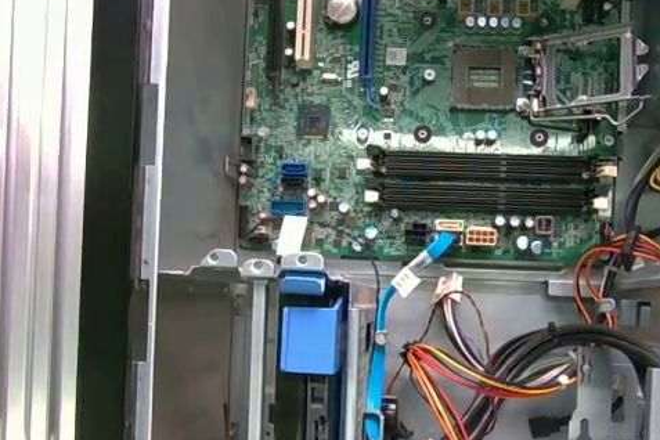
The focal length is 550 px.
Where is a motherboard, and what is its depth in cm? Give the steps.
Position in the image: (431, 94)
Edge pixels: (245, 96), (624, 112)
Apparent span = √((624 - 245)² + (112 - 96)²) = 379 px
True span ≈ 23.9 cm
Distance from the camera = focal length · true span / apparent span = 550 · 23.9 / 379 = 34.7 cm
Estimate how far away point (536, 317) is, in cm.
35.9
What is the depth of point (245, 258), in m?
0.364
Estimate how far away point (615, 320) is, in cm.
32.3
